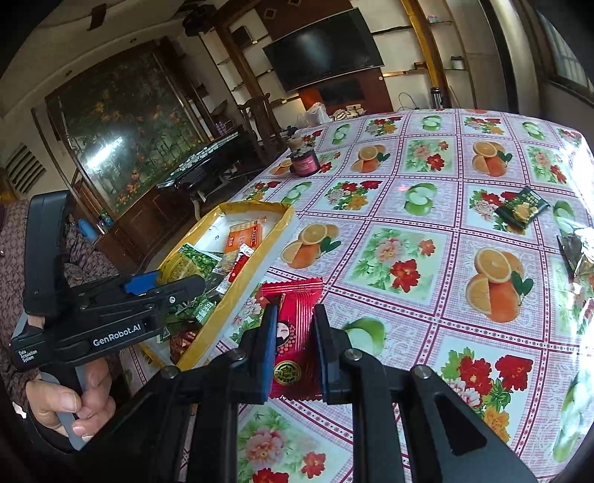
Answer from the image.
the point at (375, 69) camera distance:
162 cm.
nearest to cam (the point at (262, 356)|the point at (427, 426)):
The point at (427, 426).
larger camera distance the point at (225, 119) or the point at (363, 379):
The point at (225, 119).
